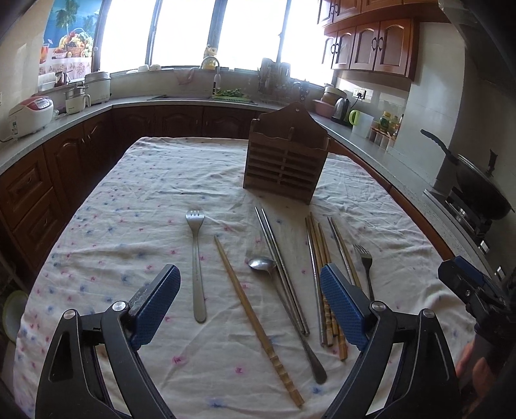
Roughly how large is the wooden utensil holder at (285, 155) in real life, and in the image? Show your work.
True size: about 14.4 cm
Edges: (248, 139), (326, 159)
Size in the image = sqrt((326 - 248)^2 + (159 - 139)^2) = 81 px
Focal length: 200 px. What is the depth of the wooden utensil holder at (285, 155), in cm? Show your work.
Depth = focal length * true size / size in the image = 200 * 14.4 / 81 = 35.6 cm
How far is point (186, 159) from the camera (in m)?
0.476
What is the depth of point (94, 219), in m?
0.258
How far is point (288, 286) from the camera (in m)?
0.230
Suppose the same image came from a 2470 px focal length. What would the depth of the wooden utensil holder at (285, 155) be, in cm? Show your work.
Depth = focal length * true size / size in the image = 2470 * 14.4 / 81 = 439.1 cm
